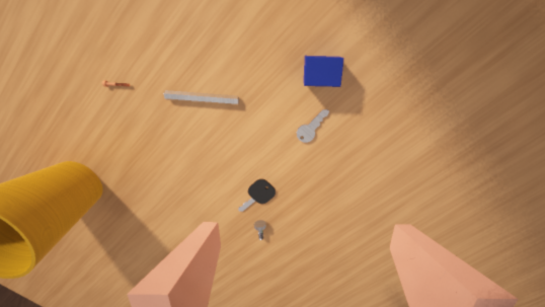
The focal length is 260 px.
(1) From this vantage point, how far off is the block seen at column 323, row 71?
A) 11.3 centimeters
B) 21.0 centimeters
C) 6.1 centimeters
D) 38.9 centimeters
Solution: B
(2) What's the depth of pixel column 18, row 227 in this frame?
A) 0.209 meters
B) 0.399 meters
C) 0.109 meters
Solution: A
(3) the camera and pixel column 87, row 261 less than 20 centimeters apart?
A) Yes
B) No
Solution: B
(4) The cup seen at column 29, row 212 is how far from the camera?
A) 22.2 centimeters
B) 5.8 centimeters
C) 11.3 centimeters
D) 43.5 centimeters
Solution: A
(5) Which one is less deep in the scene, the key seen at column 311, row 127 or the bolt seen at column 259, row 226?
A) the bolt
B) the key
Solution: B
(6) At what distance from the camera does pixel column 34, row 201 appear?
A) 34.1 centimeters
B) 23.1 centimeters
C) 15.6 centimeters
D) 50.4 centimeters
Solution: B
